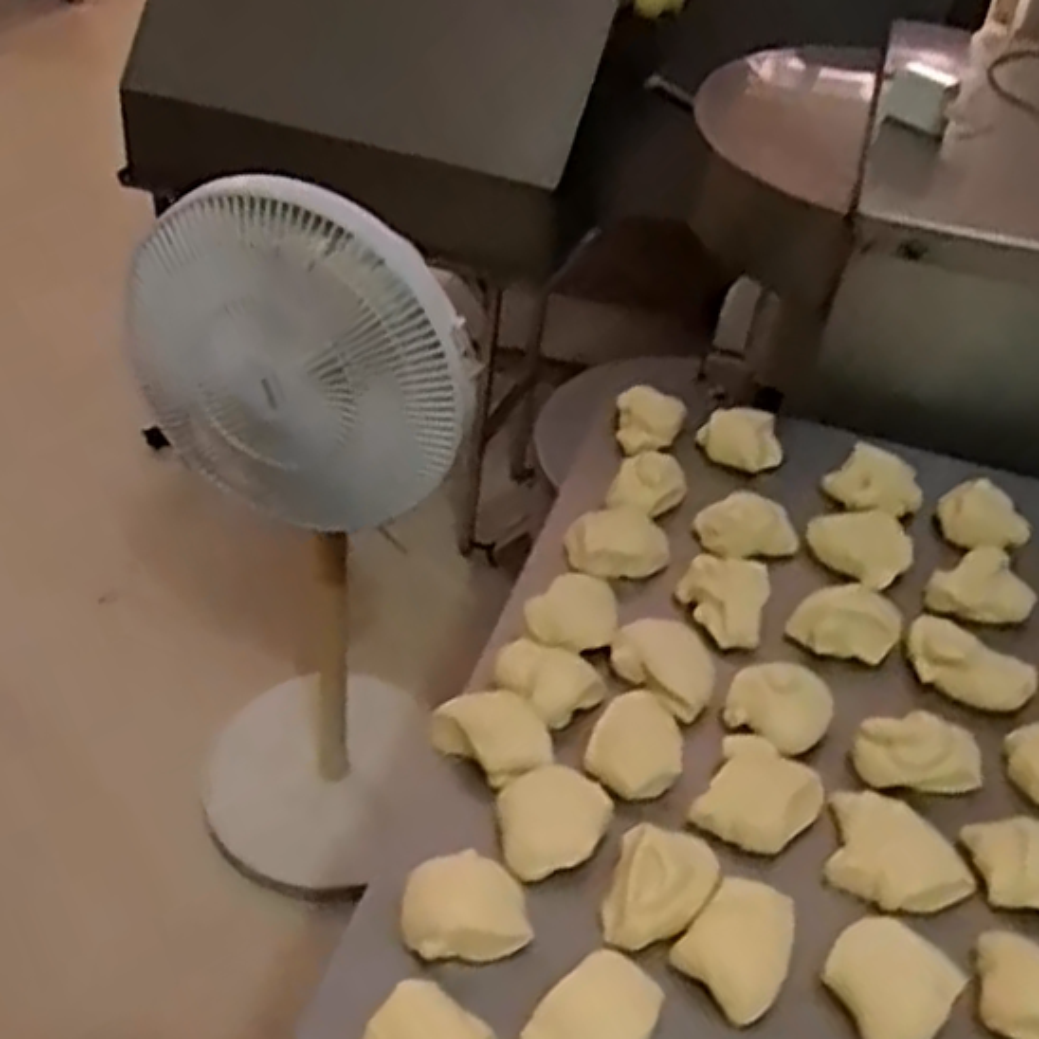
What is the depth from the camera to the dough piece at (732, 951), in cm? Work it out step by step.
Edge pixels: (791, 898), (714, 1001)
Physical size parallel to the image plane ≈ 6.7 cm
Size in pixels = √((791 - 714)² + (1001 - 898)²) = 129 px
Focal length ≈ 1190 px
Distance = focal length · physical size / size in pixels = 1190 · 6.7 / 129 = 61.8 cm
